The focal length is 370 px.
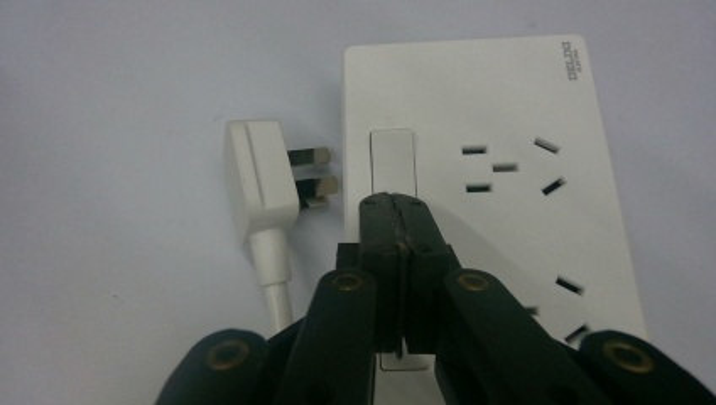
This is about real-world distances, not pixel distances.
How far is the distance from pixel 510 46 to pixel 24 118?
8.16 inches

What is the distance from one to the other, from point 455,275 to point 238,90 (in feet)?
0.428

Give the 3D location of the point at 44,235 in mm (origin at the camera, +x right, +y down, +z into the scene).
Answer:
(-127, 14, 148)

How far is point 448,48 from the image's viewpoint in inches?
5.13

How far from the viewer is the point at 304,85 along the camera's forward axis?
15.9 centimetres

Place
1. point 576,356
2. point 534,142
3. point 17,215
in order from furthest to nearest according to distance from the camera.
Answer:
point 17,215, point 534,142, point 576,356

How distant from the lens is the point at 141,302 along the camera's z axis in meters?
0.138

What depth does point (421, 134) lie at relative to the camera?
0.400 feet

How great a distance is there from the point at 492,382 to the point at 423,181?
2.91 inches

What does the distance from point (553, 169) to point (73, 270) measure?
0.590 ft

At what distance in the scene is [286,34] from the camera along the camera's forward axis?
166mm

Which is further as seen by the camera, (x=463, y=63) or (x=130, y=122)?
(x=130, y=122)

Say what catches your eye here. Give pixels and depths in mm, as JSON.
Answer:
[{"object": "white power strip", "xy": [471, 93], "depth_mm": 125}]

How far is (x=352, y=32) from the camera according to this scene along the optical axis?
164mm

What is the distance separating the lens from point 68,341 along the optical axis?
0.447 feet

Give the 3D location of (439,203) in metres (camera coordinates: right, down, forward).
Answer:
(0.026, 0.000, 0.115)

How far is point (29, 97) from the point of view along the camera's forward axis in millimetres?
167

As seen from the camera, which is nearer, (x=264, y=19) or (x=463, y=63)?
(x=463, y=63)
